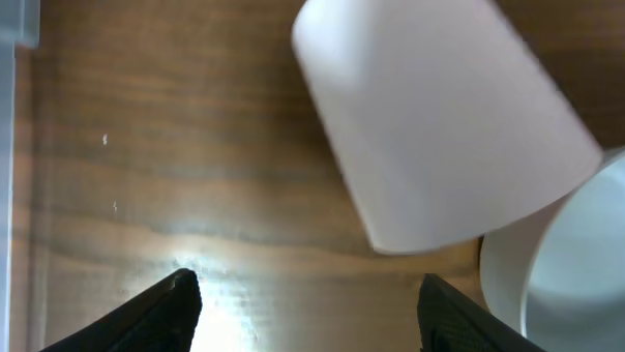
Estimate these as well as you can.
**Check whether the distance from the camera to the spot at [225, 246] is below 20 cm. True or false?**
True

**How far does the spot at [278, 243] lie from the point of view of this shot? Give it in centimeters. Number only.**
15.5

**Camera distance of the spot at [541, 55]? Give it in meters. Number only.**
0.157

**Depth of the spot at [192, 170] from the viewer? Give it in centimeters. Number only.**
14.7

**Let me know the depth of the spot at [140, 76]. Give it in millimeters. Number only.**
141

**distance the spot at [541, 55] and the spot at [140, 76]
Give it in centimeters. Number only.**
18.1

